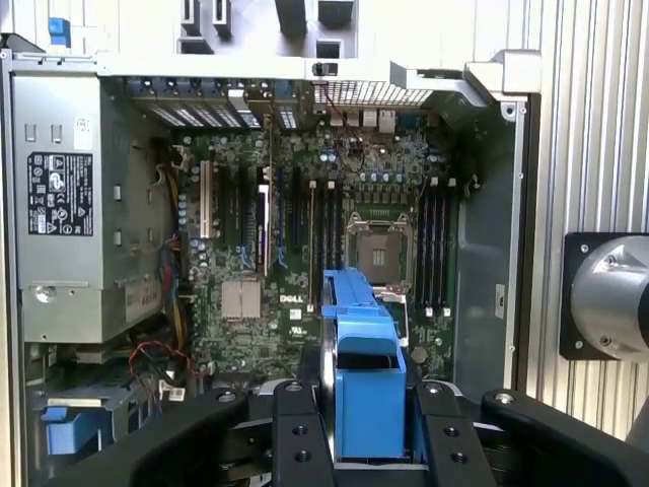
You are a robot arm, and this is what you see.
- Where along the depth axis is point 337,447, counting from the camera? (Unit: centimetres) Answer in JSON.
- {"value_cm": 11.2}
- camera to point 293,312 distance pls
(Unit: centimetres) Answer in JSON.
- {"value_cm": 46.6}
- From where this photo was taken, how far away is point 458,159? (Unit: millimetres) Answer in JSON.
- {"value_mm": 450}
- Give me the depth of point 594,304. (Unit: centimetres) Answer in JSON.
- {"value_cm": 45.8}
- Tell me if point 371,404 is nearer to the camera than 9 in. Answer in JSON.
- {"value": true}
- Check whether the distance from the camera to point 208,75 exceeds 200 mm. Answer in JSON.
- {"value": true}
